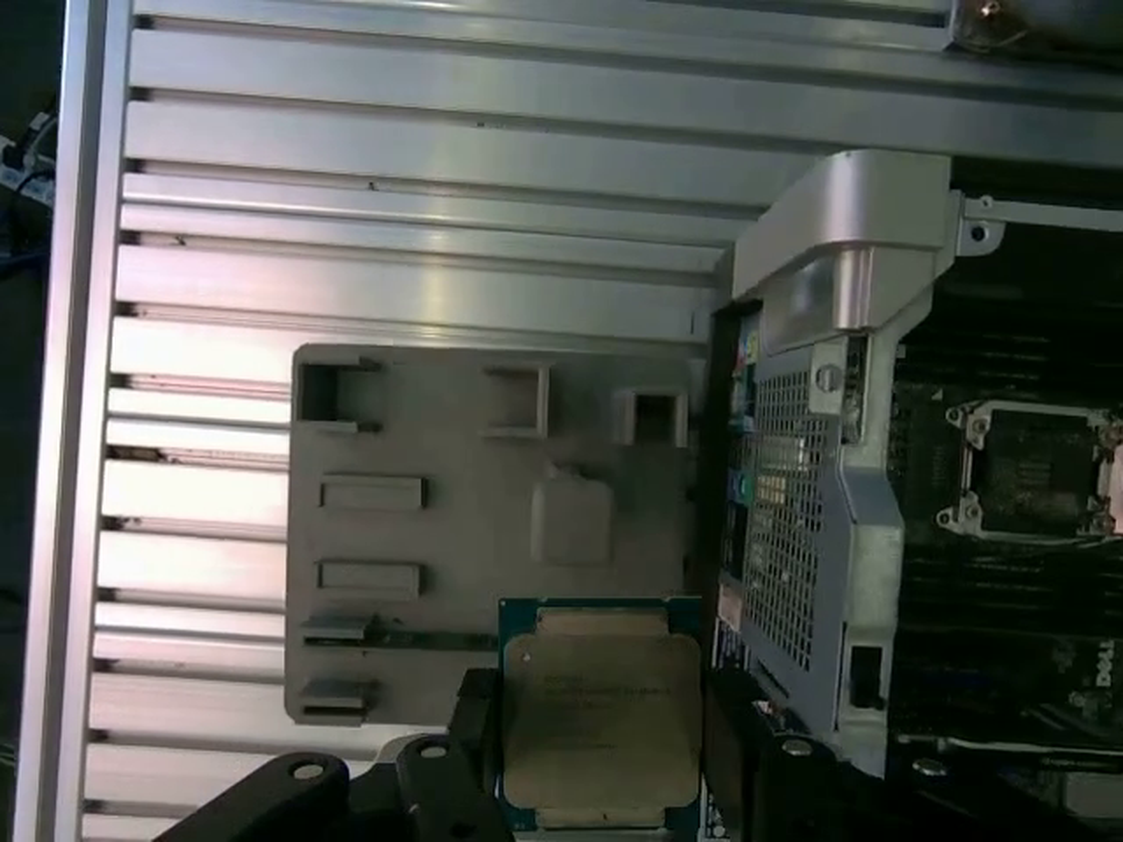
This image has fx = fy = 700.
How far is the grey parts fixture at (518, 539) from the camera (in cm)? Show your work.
True span: about 22.0 cm
Opposite edges: (288, 533), (692, 544)
Apparent span = sqrt((692 - 288)^2 + (544 - 533)^2) = 404 px
Distance from the camera = focal length * true span / apparent span = 700 * 22.0 / 404 = 38.1 cm
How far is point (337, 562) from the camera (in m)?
0.371
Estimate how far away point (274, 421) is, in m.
0.383
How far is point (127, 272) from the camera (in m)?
0.380
